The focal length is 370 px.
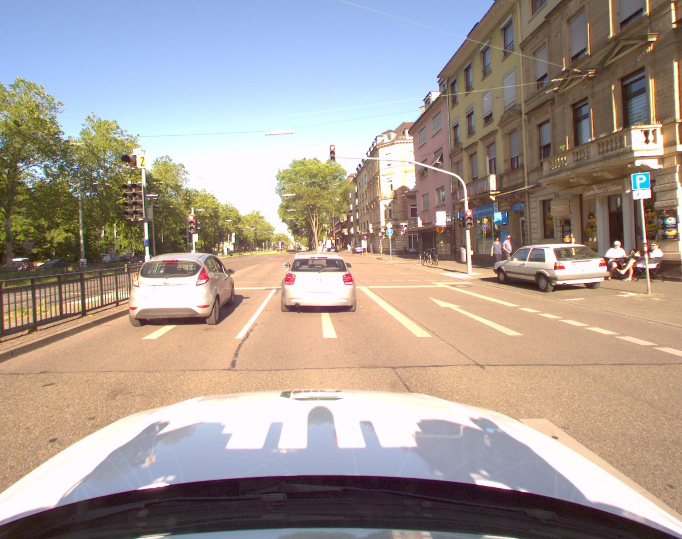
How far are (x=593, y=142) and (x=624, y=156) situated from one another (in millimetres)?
1575

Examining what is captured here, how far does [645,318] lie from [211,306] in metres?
8.72

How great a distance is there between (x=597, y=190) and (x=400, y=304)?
409 inches

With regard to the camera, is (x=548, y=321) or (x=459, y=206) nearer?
(x=548, y=321)

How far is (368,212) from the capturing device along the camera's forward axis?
66.0m

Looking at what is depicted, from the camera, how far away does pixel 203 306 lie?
6.94 metres

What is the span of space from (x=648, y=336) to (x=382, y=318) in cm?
437

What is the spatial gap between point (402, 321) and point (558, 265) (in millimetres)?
6378

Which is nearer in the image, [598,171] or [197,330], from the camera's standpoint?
[197,330]

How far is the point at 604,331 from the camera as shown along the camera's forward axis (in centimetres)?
709

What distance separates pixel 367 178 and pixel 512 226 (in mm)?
46831

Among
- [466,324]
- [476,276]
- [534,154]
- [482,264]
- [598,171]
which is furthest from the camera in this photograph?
[482,264]

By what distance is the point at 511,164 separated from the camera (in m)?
21.5

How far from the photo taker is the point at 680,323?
25.4 feet

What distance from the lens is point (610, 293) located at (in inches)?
440

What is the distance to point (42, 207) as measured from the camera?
3752cm

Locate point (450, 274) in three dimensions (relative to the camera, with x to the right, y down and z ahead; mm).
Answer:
(5223, 209, 18985)

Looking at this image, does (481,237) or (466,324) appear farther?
(481,237)

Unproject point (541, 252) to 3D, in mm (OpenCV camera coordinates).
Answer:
(6449, -572, 12936)

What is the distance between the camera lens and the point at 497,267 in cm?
1507

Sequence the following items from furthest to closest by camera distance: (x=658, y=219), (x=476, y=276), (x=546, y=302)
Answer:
(x=476, y=276) > (x=658, y=219) > (x=546, y=302)

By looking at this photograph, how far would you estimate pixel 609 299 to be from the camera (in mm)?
10455

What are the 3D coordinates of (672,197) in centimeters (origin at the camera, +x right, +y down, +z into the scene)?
(1014, -224, 1251)
